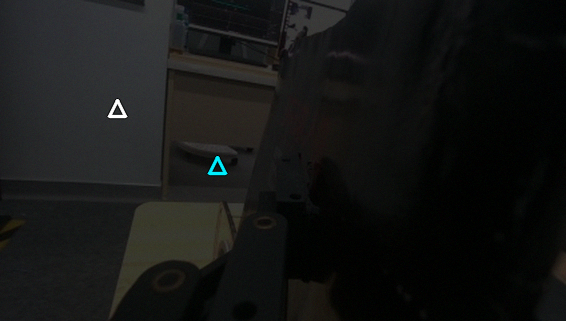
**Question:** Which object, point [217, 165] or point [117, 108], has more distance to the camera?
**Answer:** Point [217, 165]

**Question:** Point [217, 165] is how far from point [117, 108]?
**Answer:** Approx. 0.81 m

